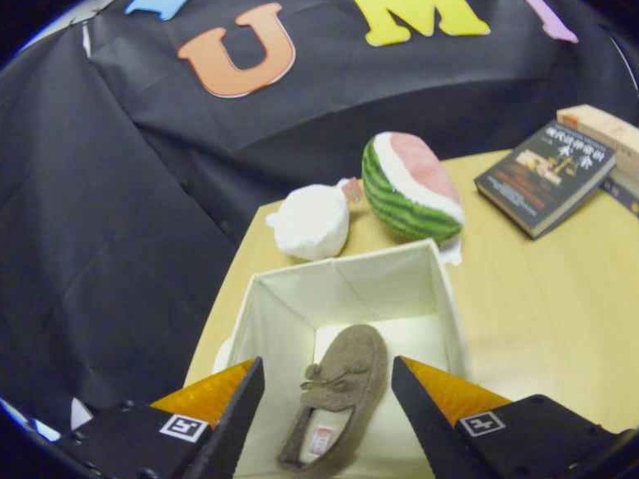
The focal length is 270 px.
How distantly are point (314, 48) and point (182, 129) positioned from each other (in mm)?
477

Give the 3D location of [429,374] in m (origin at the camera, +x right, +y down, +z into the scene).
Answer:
(0.055, 0.079, 0.110)

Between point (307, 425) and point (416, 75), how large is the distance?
830mm

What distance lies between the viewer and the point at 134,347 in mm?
620

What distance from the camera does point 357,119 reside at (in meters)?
0.626

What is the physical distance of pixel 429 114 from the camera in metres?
0.577

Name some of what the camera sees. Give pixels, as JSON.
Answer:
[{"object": "open-topped cream fabric storage box", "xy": [450, 307]}]

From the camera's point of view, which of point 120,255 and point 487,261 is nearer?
point 487,261

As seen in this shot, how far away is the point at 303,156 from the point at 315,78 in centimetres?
26.0

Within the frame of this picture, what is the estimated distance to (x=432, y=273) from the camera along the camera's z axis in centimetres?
23.7

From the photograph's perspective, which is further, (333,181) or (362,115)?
(333,181)

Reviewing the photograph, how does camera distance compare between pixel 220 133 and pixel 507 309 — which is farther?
pixel 220 133

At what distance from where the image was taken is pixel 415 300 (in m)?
0.286

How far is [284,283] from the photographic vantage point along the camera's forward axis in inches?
11.37

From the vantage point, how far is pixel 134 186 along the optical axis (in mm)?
673

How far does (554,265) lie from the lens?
0.897ft

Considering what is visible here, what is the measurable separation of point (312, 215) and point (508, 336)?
36.2 cm

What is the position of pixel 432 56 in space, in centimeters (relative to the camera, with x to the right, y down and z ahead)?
(27.4, -53.7, 46.3)
